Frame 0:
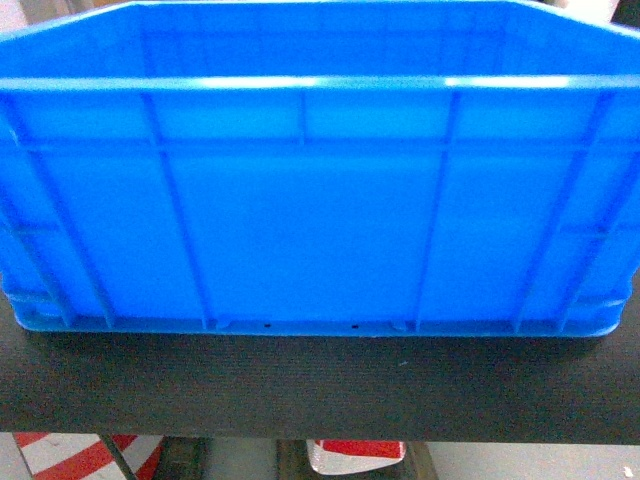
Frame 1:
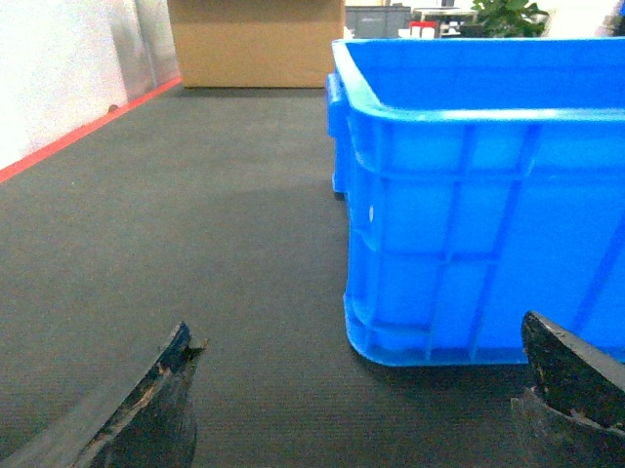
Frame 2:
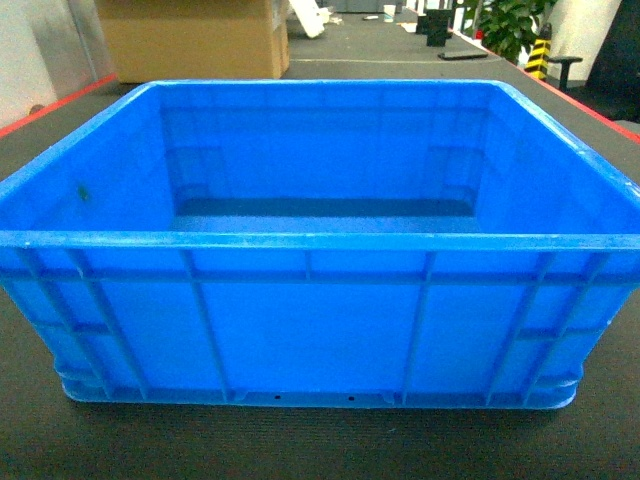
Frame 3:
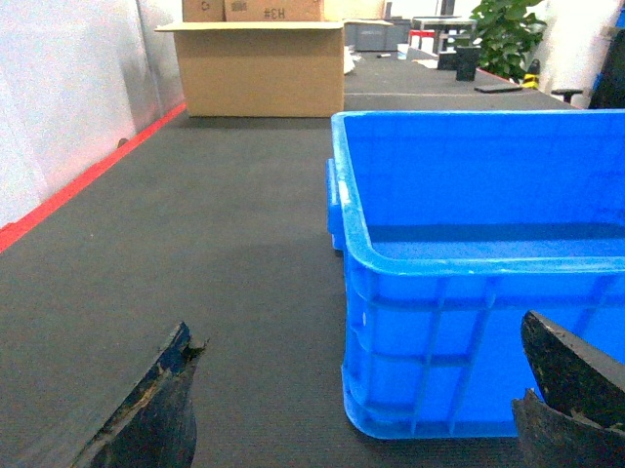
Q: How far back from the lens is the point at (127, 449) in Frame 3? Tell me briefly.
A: Close to 7 centimeters.
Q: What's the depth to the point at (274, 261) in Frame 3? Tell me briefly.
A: Roughly 51 centimeters.
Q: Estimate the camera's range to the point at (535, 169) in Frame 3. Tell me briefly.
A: That's 52 centimeters.
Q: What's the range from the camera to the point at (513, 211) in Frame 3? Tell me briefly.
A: The camera is 55 centimeters from the point at (513, 211) in Frame 3.
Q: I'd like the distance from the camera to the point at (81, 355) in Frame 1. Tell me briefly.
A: Looks like 28 centimeters.
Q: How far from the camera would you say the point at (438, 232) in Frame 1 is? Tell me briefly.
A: Maybe 21 centimeters.
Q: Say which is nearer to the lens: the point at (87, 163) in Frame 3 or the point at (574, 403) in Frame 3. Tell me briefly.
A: The point at (574, 403) in Frame 3 is nearer the lens.
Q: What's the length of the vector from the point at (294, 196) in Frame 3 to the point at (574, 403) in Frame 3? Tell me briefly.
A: Just about 63 centimeters.
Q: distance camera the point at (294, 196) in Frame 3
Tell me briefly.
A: Its depth is about 69 centimeters.
